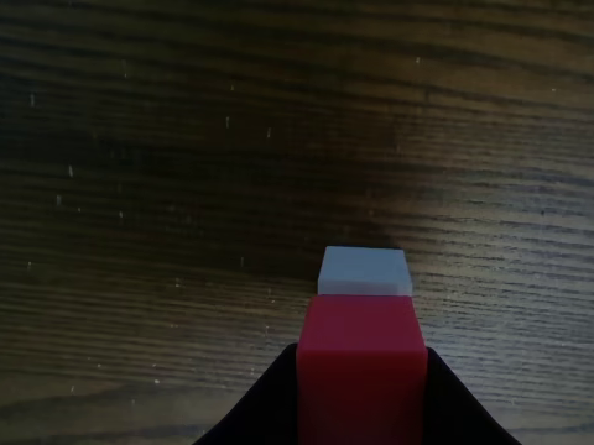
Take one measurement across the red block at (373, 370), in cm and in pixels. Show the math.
Real size: about 2.5 cm
Endpoints: (297, 370), (426, 370)
Size in pixels = 426 - 297 = 129 px
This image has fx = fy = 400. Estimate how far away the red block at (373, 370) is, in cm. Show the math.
Distance = focal length * real size / size in pixels = 400 * 2.5 / 129 = 7.8 cm
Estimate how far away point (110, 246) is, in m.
0.135
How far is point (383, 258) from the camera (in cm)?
12.4
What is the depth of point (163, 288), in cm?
13.9
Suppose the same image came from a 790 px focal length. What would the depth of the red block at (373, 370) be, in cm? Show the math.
Distance = focal length * real size / size in pixels = 790 * 2.5 / 129 = 15.3 cm
